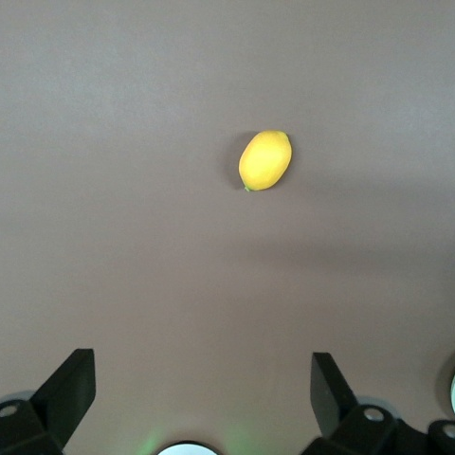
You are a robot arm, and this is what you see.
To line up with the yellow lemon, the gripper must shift right.
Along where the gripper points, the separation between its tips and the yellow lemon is 33.6 centimetres.
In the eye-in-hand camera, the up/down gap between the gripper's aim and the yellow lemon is 13.4 centimetres up.
